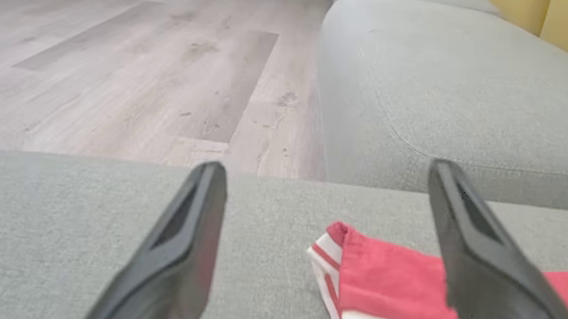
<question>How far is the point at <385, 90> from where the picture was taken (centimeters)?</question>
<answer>~74.5 cm</answer>
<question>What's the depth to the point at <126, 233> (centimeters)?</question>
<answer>~32.4 cm</answer>
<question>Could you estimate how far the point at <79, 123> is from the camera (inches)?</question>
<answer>~51.0 in</answer>
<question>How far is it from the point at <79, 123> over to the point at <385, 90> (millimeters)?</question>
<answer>~856 mm</answer>
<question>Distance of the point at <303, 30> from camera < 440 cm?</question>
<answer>Yes</answer>
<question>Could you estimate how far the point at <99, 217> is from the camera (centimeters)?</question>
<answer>~33.9 cm</answer>
